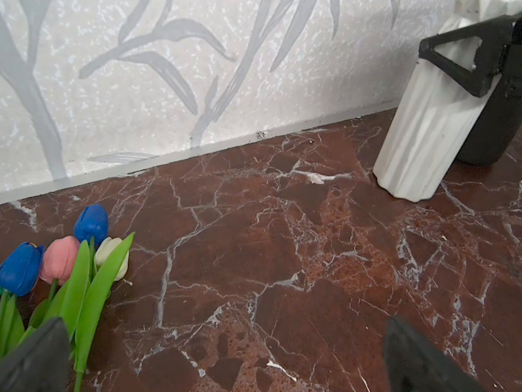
Prompt: Measuring sideways from the white vase, which edge of the frame, left or right, could a ruler reach in the shortest distance?
[a] left [b] right
Response: [b]

Prompt: From the camera's view, which way, right or left, would the gripper need to slide to meet the white vase?
[a] left [b] right
Response: [b]

